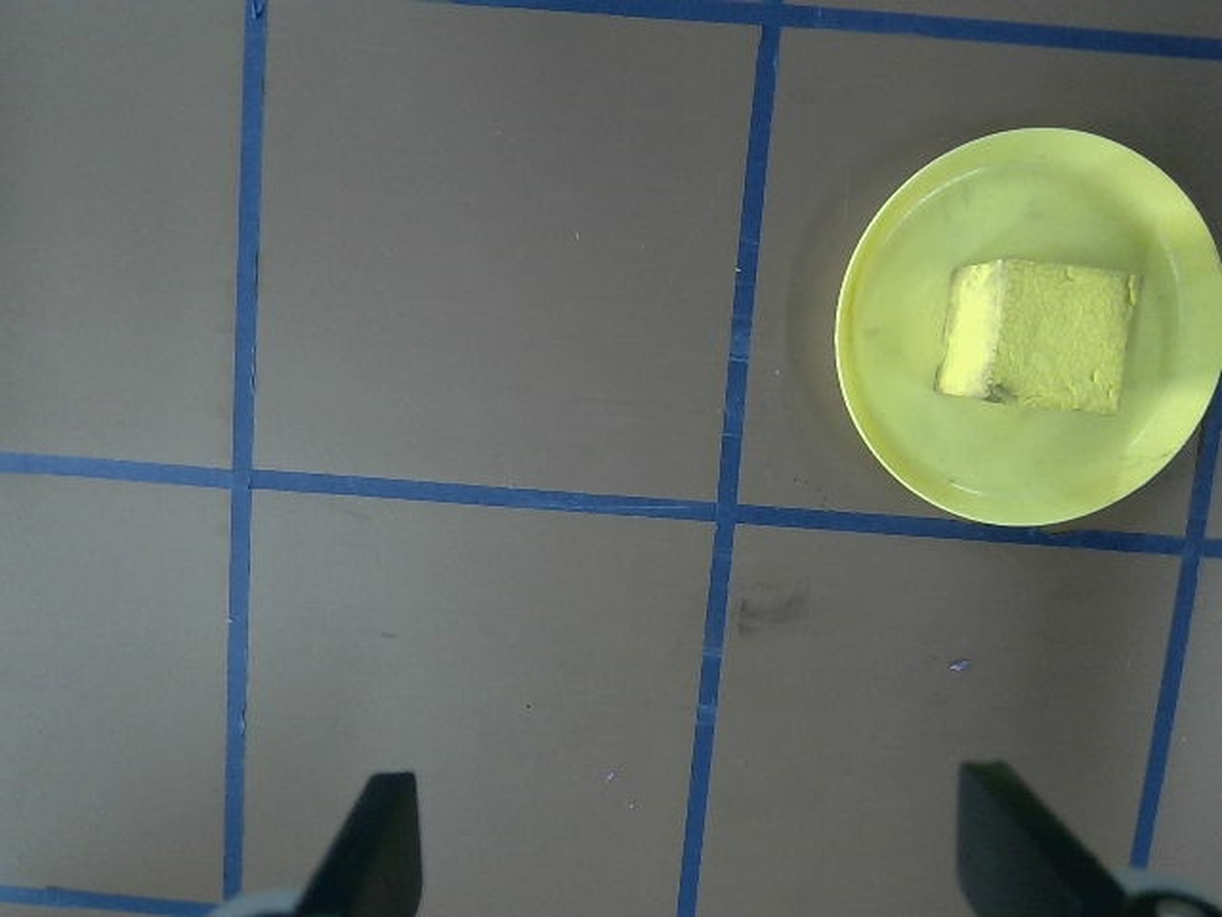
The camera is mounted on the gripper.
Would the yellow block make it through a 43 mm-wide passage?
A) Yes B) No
B)
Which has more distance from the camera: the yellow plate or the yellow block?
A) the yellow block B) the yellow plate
B)
